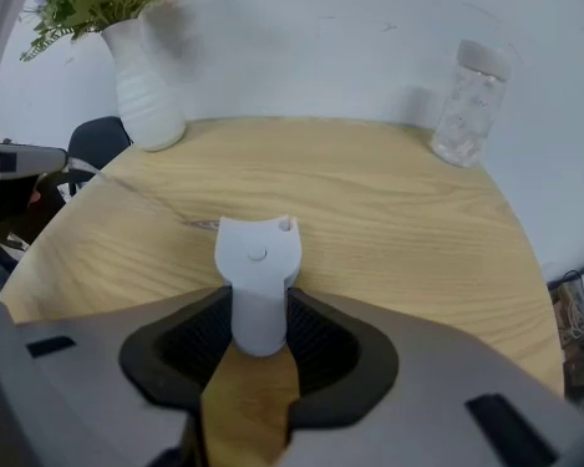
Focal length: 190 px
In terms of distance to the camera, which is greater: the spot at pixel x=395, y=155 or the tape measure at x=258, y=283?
spot at pixel x=395, y=155
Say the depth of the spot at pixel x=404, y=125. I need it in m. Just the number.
0.260
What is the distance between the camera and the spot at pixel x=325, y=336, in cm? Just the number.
7.5
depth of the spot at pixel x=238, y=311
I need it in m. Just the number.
0.105
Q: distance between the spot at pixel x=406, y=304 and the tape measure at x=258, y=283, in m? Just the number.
0.095
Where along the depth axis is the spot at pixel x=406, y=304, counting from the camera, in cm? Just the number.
11.4
